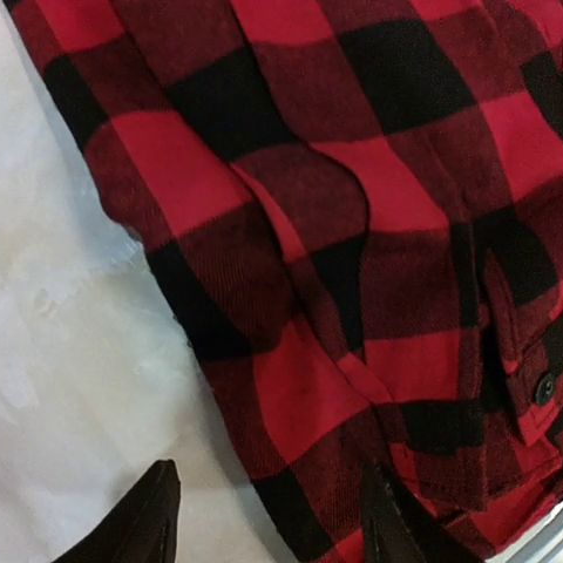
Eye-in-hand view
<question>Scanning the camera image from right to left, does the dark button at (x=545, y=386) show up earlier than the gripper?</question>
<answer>yes</answer>
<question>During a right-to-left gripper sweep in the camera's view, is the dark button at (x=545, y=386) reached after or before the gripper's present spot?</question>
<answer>before</answer>
